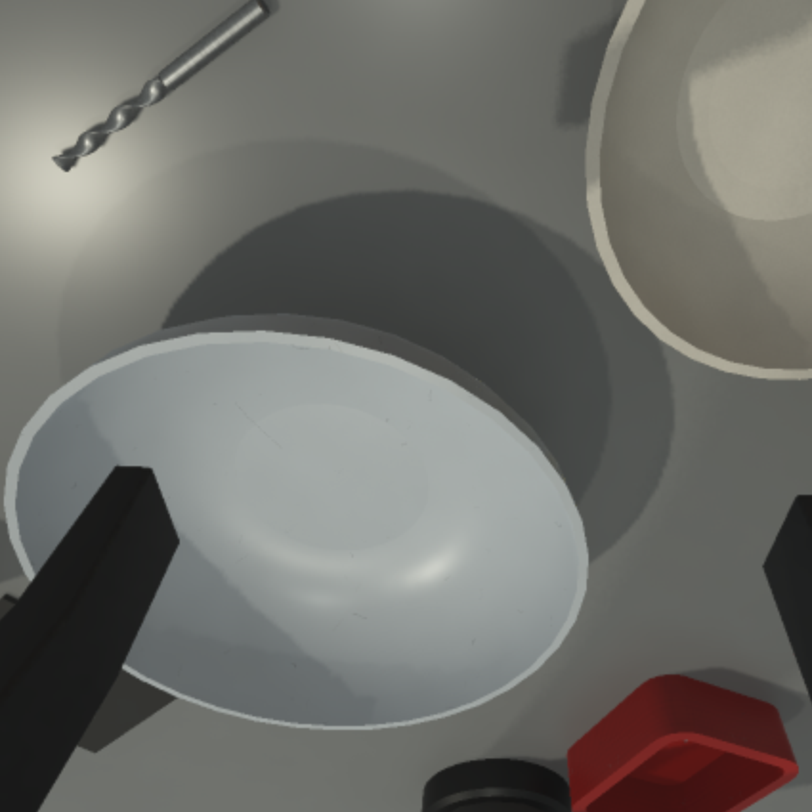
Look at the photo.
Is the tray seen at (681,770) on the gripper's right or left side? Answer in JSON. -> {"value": "right"}
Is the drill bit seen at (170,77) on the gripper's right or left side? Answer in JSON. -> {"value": "left"}
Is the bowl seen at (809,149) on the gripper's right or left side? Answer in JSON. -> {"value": "right"}
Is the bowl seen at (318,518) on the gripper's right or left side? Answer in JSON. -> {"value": "left"}
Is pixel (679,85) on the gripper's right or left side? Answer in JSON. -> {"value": "right"}
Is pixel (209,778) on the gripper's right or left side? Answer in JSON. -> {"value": "left"}
